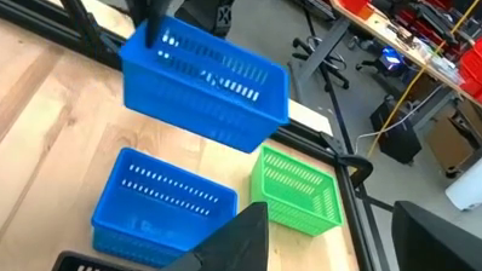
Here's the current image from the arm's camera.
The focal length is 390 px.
How far back from the lens is the blue basket @ [206, 93]? Tell me briefly. From the viewpoint of this photo, the blue basket @ [206, 93] is 313 mm away.
distance left right from fingers to the blue basket @ [206, 93]? Tell me briefly. Measured sideways from the fingers, the position of the blue basket @ [206, 93] is 76 mm left.
